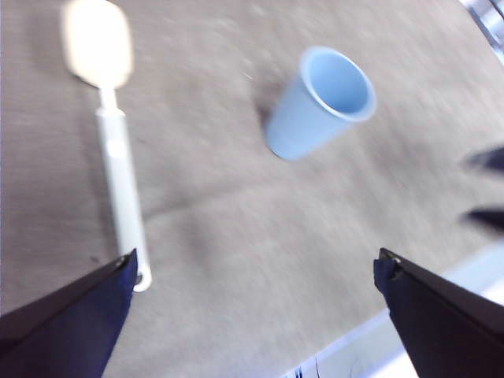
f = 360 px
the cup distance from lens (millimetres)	335
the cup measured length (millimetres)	117
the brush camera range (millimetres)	307
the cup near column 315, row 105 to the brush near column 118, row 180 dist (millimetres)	189
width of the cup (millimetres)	75
